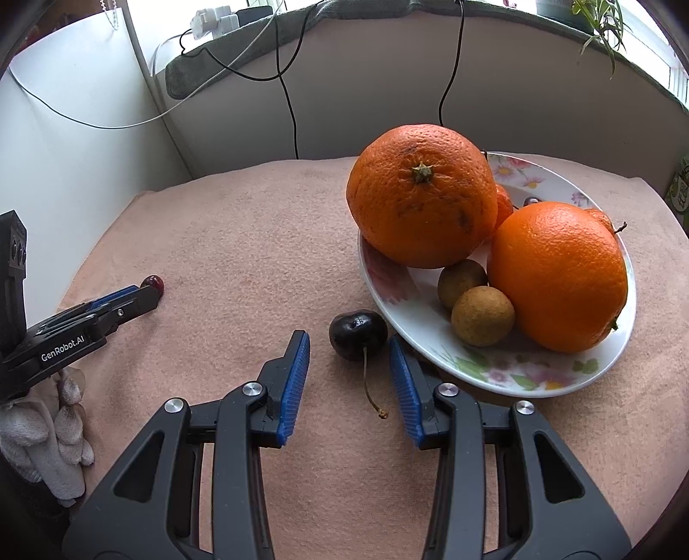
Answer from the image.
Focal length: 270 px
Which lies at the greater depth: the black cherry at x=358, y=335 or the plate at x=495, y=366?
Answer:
black cherry
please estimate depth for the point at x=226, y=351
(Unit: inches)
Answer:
5.6
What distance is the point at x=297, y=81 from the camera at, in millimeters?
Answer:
307
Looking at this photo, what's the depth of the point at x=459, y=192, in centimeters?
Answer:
9.6
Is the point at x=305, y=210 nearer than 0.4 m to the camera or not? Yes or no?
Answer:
Yes
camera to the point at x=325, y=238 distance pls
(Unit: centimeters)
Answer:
18.7
